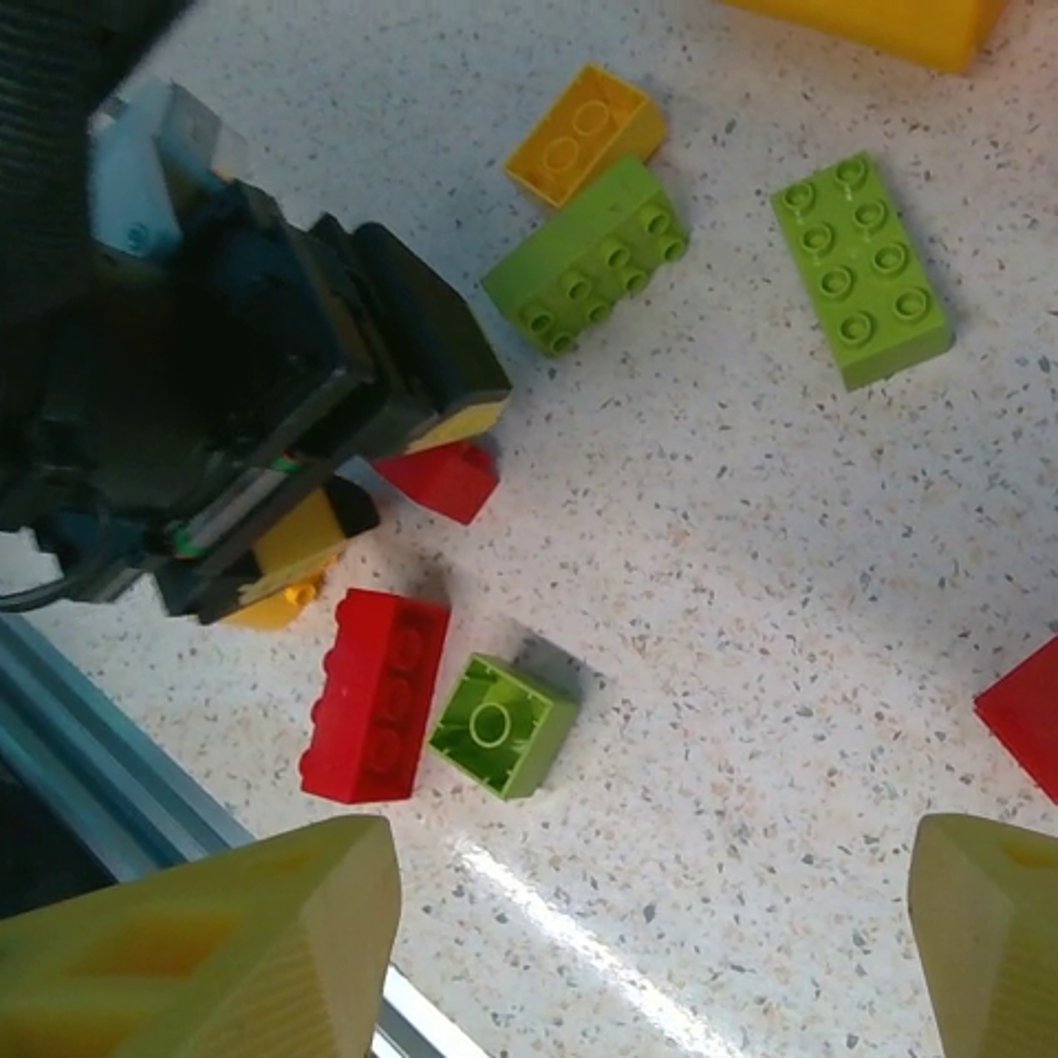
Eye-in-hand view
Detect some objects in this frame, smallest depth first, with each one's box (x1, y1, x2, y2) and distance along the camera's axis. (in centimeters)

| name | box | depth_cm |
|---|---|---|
| green toy brick | [774, 154, 954, 390] | 24.3 |
| red toy brick | [300, 589, 450, 805] | 25.7 |
| green toy brick | [430, 655, 577, 800] | 26.1 |
| green toy brick | [483, 156, 688, 357] | 26.8 |
| yellow toy brick | [505, 66, 666, 207] | 29.5 |

